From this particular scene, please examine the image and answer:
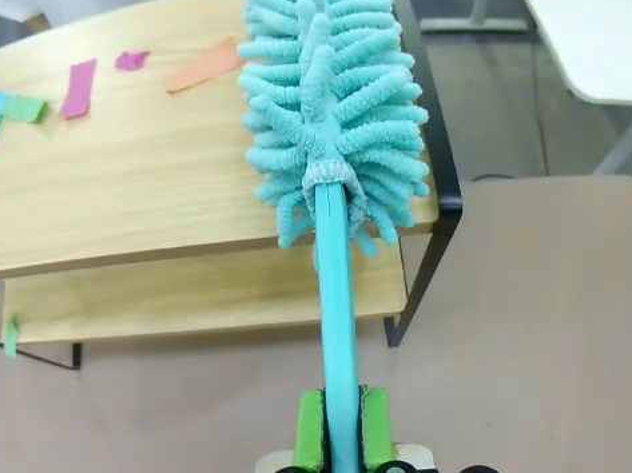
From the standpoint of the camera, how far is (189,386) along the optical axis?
53.7 centimetres

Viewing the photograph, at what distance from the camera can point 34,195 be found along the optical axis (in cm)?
25.1

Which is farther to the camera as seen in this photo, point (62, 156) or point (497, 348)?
point (497, 348)

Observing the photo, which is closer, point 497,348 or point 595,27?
point 497,348

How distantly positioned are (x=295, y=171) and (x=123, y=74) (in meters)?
0.19

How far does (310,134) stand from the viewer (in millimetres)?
149

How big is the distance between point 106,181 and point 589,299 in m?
0.56

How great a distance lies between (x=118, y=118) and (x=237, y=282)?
0.19 meters

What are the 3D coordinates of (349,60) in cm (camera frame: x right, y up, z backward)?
(1.1, 5.9, -15.7)

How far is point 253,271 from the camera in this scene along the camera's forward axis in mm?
416

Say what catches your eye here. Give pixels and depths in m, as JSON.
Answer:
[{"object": "fluffy teal duster", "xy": [330, 83], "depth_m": 0.153}]

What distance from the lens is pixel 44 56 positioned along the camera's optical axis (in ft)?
0.98

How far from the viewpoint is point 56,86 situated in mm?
284

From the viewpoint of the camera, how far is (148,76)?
278 millimetres

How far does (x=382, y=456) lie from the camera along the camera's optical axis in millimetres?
109

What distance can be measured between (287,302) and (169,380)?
0.769 ft

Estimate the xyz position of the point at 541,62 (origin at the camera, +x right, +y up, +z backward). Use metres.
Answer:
(0.898, 0.713, -1.721)

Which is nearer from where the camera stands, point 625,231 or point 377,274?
point 377,274
